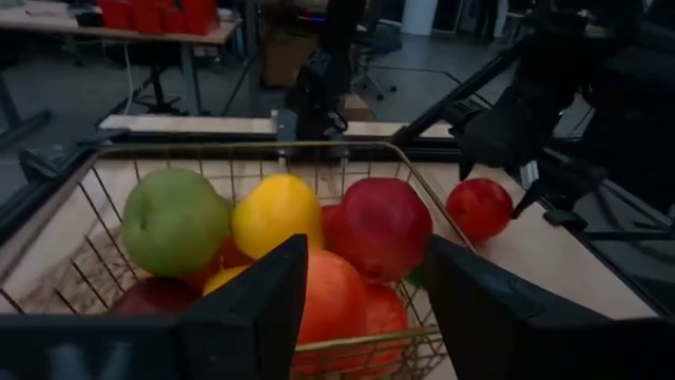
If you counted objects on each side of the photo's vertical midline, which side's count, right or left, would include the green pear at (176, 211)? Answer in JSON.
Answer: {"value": "left"}
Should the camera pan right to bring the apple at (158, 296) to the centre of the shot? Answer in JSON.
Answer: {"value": "no"}
